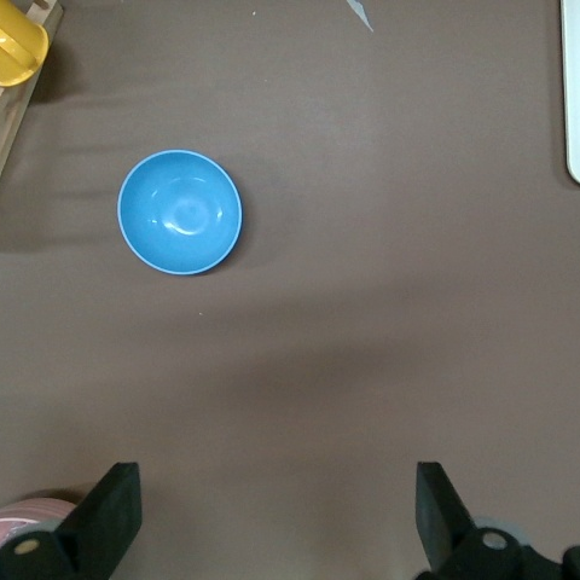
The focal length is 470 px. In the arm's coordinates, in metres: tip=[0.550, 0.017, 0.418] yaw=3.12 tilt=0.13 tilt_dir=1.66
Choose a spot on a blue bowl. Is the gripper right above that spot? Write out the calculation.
Blue bowl: at (178, 202)
Where the gripper would land: (295, 270)
Offset right in the picture ≈ -0.135 m
Offset up in the picture ≈ 0.086 m
Picture right, in the arm's axes = (cos(yaw), sin(yaw)) = (cos(3.12), sin(3.12)) = (-1.000, 0.022)
Picture up, in the arm's axes = (-sin(yaw), cos(yaw)) = (-0.022, -1.000)
Move = offset right × picture right + offset up × picture up = -0.135 × (-1.000, 0.022) + 0.086 × (-0.022, -1.000) = (0.133, -0.089) m
Target = tip + move = (0.550, 0.017) + (0.133, -0.089) = (0.683, -0.072) m
Length of the move = √(0.133² + (-0.089)²) = 0.160 m
Lined up (within 0.02 m)? 0.160 ≥ 0.02, so no
